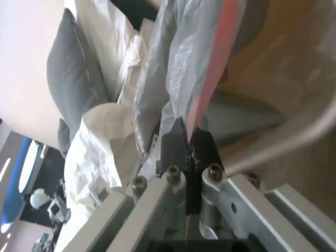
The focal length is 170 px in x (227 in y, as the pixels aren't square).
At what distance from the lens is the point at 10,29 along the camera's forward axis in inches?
38.33

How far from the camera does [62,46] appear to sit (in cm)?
62.1

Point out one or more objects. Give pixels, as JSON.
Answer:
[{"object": "trash can", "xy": [297, 129]}]

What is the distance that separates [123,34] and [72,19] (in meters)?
0.184

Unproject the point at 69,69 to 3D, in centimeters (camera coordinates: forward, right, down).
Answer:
(62.5, -37.0, -15.7)

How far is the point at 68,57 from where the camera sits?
2.042 feet

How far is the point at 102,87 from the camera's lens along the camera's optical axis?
0.686m

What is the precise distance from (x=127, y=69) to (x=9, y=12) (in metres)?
0.802

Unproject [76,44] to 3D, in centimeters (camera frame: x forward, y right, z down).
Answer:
(62.5, -34.4, -22.6)

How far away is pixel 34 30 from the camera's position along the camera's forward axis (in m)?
0.962

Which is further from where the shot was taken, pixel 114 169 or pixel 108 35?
pixel 108 35

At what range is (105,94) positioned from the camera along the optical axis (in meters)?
0.697

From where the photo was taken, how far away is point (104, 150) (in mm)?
321

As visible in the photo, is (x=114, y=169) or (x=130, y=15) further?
(x=130, y=15)

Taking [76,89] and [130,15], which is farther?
[130,15]

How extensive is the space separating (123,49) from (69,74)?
0.697 feet

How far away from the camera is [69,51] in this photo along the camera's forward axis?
621 millimetres

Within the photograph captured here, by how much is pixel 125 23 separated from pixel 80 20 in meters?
0.174
